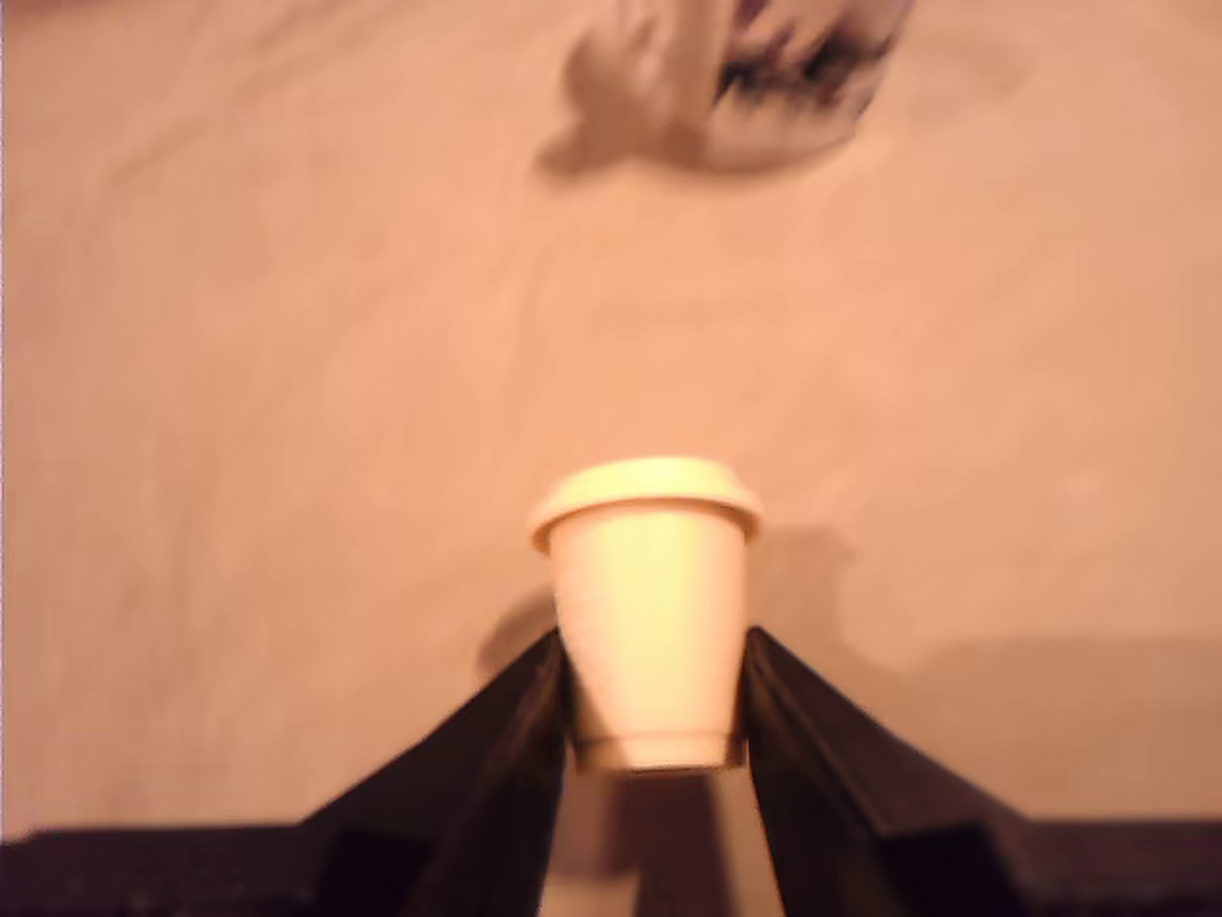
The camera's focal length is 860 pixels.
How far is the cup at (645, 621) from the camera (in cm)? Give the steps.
Actual size ~ 4.2 cm
Opposite edges: (645, 459), (645, 768)
Size in pixels = 768 - 459 = 309 px
Distance = focal length * actual size / size in pixels = 860 * 4.2 / 309 = 11.7 cm
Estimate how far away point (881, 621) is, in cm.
16.3
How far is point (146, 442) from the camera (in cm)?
17.4
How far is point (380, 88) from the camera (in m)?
0.256
